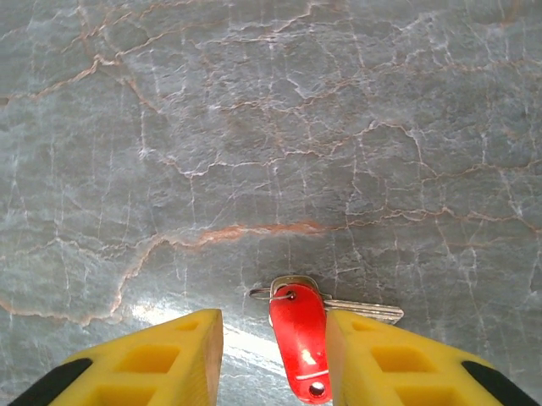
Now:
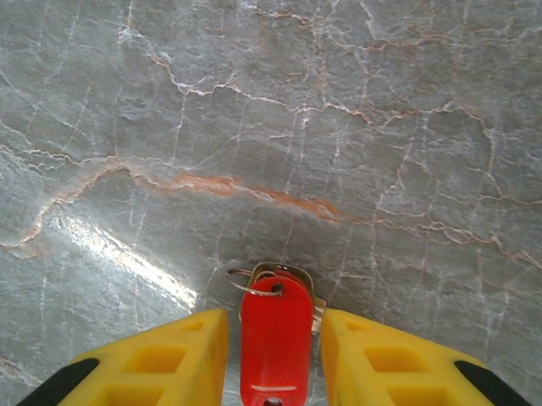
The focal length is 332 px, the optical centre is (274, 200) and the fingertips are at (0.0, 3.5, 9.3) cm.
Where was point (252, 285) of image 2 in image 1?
[271, 296]
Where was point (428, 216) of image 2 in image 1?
[386, 207]
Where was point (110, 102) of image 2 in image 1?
[145, 199]
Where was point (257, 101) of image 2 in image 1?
[239, 166]
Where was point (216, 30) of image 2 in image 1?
[199, 129]
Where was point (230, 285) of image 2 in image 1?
[258, 302]
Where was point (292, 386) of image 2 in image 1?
[325, 370]
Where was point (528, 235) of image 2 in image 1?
[470, 198]
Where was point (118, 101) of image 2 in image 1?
[149, 196]
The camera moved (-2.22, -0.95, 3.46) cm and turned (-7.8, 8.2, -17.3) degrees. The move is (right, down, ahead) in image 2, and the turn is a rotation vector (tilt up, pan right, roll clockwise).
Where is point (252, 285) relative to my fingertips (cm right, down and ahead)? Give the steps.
In image 1: (271, 296)
Lens distortion: small
Corrected for the turn = (271, 296) rotated by (7.8, -8.2, 17.3) degrees = (203, 238)
Parallax in x = 203 - 252 = -49 px
Pixels from centre = 203 - 274 = -71 px
Depth = (focal length · move right - pixels from centre · move ahead) / parallax = (332 · (-2.22) - (-71) · 3.46) / (-49) = (-737.04 - (-245.66)) / (-49) = -491.38 / (-49) = 10.0 cm
Right of the camera = (x - centre x) · depth / focal length = (252 - 274) · 10.0 / 332 = -0.7 cm
Down from the camera = (y - centre y) · depth / focal length = (285 - 200) · 10.0 / 332 = 2.6 cm
From the fingertips = (right, down, depth) - fingertips = (-0.7, 2.6, 10.0) - (0.0, 3.5, 9.3) = (-0.7, -0.9, 0.7) cm
Would closing now pinch that exact spot? maybe
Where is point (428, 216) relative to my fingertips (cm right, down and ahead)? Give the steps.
In image 1: (386, 207)
Lens distortion: small
Corrected for the turn = (386, 207) rotated by (7.8, -8.2, 17.3) degrees = (336, 188)
Parallax in x = 336 - 428 = -92 px
Pixels from centre = 336 - 274 = 62 px
Depth = (focal length · move right - pixels from centre · move ahead) / parallax = (332 · (-2.22) - 62 · 3.46) / (-92) = (-737.04 - 214.52) / (-92) = -951.56 / (-92) = 10.3 cm
Right of the camera = (x - centre x) · depth / focal length = (428 - 274) · 10.3 / 332 = 4.8 cm
Down from the camera = (y - centre y) · depth / focal length = (216 - 200) · 10.3 / 332 = 0.5 cm
From the fingertips = (right, down, depth) - fingertips = (4.8, 0.5, 10.3) - (0.0, 3.5, 9.3) = (4.8, -3.0, 1.0) cm
Would closing now pinch that exact spot? no
